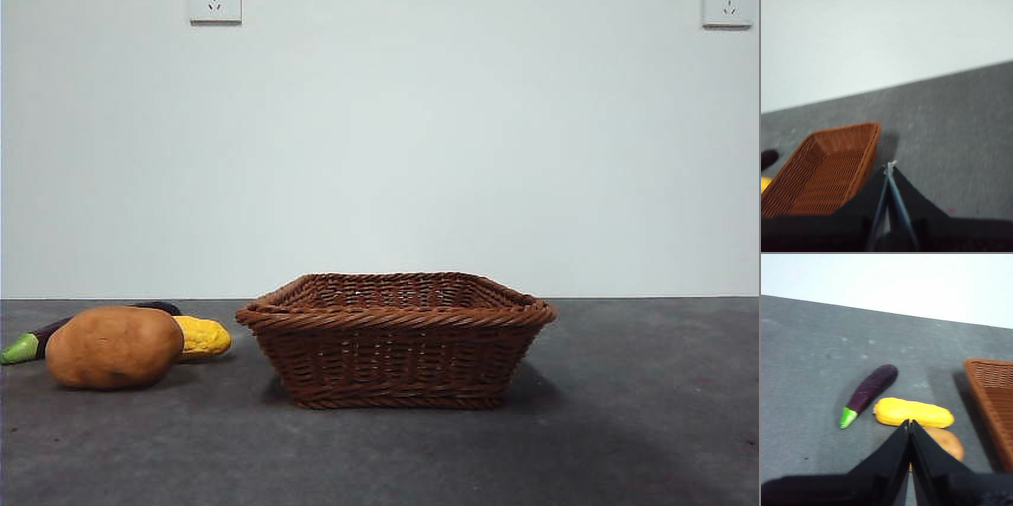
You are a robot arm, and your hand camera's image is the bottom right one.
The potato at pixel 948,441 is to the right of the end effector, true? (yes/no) Yes
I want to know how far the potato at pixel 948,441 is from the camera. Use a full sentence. Relative to the camera, the potato at pixel 948,441 sits at a depth of 12.9 inches.
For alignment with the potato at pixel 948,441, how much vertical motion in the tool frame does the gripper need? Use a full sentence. In the wrist camera image, the vertical offset of the potato at pixel 948,441 from the gripper's pointing line is 4.8 inches down.
